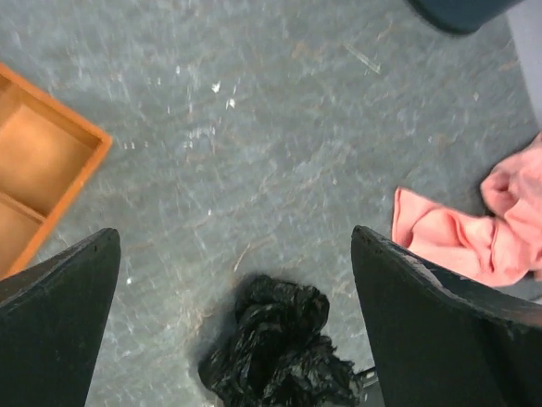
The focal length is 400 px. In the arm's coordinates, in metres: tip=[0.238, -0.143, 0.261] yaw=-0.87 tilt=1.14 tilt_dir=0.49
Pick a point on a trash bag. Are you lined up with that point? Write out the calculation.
Trash bag: pixel (274, 365)
Going straight down, the gripper lands at: (126, 258)
Gap right in the image ≈ 0.119 m
Gap up in the image ≈ -0.094 m
Image right, in the arm's axes = (cos(yaw), sin(yaw)) = (cos(-0.87), sin(-0.87)) = (0.645, -0.764)
Image up, in the arm's axes = (-sin(yaw), cos(yaw)) = (0.764, 0.645)
Move = gap right × image right + gap up × image up = 0.119 × (0.645, -0.764) + (-0.094) × (0.764, 0.645) = (0.005, -0.152) m
Target = tip + move = (0.238, -0.143) + (0.005, -0.152) = (0.243, -0.295) m
Distance to move = √(0.005² + (-0.152)²) = 0.152 m
Lined up (within 0.02 m)? 0.152 ≥ 0.02, so no
